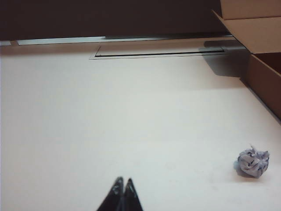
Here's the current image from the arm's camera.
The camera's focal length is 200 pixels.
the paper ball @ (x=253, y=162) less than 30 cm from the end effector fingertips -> yep
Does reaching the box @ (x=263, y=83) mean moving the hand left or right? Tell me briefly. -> Right, judging by the image.
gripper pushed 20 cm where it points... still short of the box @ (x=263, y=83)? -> yep
